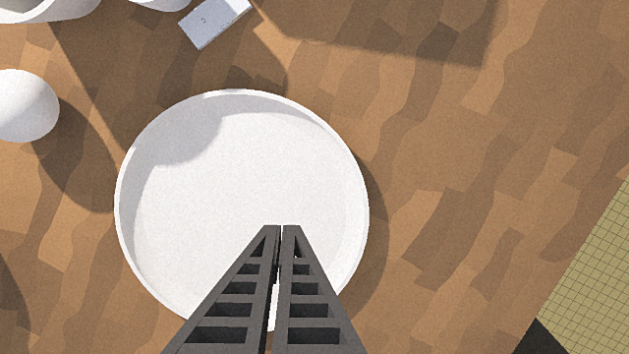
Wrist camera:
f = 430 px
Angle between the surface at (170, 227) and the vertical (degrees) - 90°
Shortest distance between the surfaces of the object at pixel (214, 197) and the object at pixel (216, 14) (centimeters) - 3 cm
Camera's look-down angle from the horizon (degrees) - 77°
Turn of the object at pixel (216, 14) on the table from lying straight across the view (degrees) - 37°
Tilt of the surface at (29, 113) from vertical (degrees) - 40°
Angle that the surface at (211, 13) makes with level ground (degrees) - 0°
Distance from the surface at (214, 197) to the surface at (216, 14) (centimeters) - 15 cm
